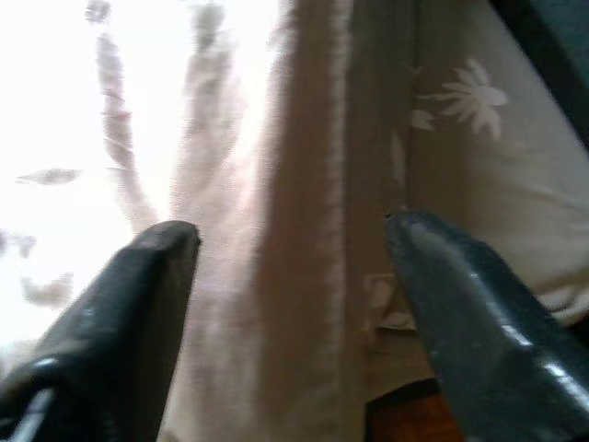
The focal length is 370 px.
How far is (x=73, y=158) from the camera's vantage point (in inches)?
7.69

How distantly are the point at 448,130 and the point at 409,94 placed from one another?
4.3 cm

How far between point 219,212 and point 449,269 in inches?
3.80

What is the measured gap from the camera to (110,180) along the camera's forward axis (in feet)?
0.59

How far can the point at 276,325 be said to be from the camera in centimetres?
13.4

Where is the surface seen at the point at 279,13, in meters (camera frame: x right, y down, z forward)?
(-0.006, -0.097, 0.172)

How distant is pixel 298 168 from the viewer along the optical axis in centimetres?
15.2

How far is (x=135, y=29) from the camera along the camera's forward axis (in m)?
0.21

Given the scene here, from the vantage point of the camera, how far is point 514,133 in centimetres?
27.4

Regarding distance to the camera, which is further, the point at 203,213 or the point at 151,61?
the point at 151,61

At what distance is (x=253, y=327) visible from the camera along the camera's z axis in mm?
129

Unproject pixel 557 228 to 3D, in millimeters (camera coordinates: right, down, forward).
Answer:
(187, 7, 255)

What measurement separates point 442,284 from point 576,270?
0.24 metres

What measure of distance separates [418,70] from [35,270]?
29.5cm

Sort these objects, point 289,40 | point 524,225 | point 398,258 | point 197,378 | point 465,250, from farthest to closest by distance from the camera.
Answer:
point 524,225 → point 289,40 → point 197,378 → point 398,258 → point 465,250

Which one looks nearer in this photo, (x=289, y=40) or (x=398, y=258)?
(x=398, y=258)

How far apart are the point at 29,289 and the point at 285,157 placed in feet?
0.47

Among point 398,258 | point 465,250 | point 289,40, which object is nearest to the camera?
point 465,250

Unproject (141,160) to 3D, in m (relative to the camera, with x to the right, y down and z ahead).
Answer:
(-0.071, -0.027, 0.174)

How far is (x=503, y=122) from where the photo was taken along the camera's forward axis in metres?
0.28

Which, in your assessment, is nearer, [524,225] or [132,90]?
[132,90]

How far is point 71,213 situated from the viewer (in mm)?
184

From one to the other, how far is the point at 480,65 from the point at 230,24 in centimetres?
21.6
